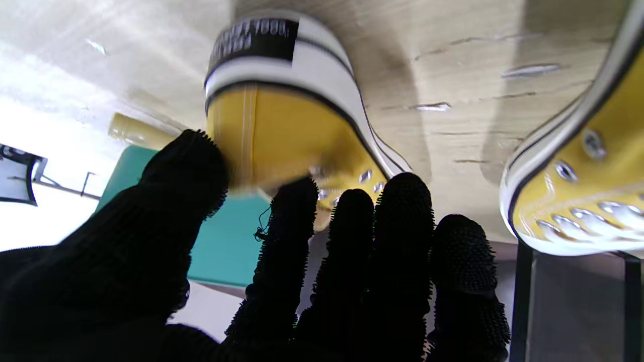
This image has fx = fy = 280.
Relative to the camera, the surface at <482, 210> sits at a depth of 11.9 inches.
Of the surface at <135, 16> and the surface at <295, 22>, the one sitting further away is the surface at <135, 16>.
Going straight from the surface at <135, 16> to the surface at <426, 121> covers 6.3 inches.
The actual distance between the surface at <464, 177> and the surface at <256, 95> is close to 7.8 inches.
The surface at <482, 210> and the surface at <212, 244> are 12.6 inches apart.
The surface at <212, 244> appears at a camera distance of 13.6 inches.
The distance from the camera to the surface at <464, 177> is 8.9 inches.
